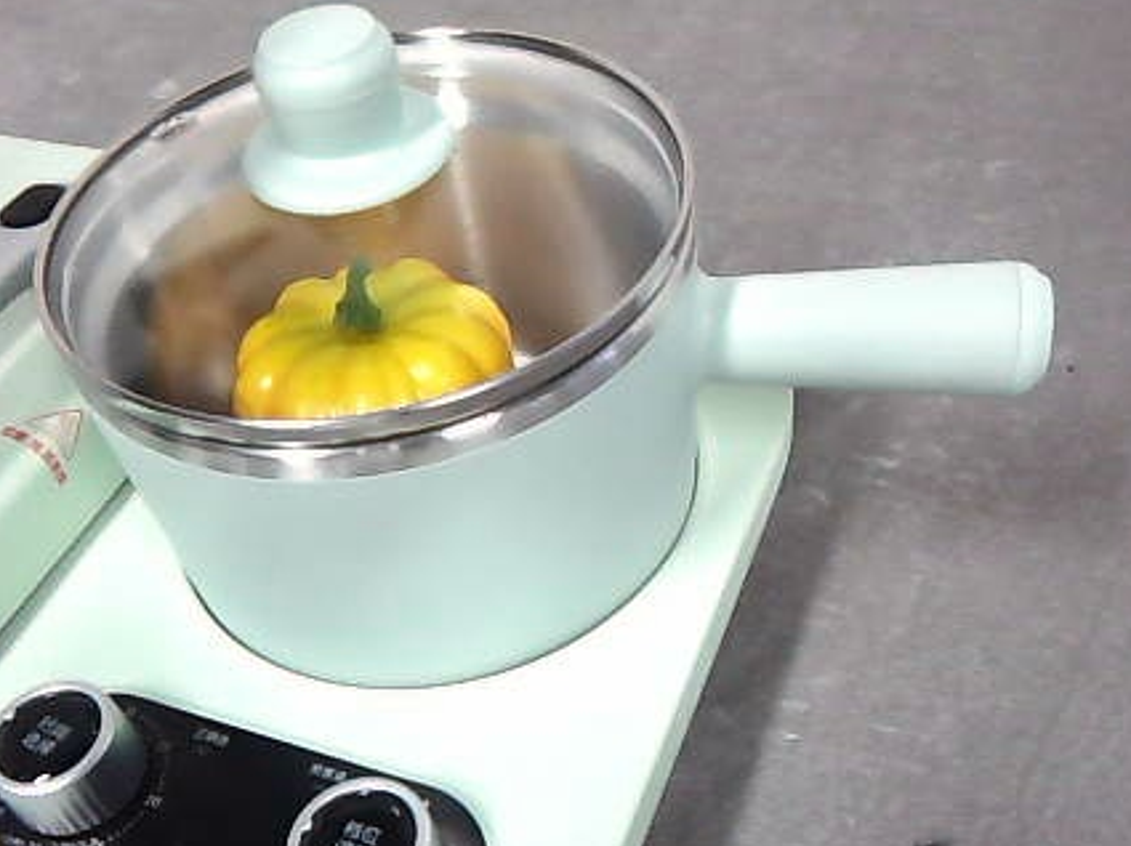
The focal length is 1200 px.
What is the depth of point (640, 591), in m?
0.32
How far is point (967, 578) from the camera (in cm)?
37.7
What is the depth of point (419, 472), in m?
0.25
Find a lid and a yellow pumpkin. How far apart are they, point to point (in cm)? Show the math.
Lid: pixel (506, 160), depth ≈ 31.6 cm
Yellow pumpkin: pixel (363, 339), depth ≈ 31.4 cm
Difference across the image ≈ 6.0 cm
Depth difference = 31.6 − 31.4 = 0.2 cm
Distance = √(difference across the image² + depth difference²) = √(6.0² + 0.2²) = 6.0 cm
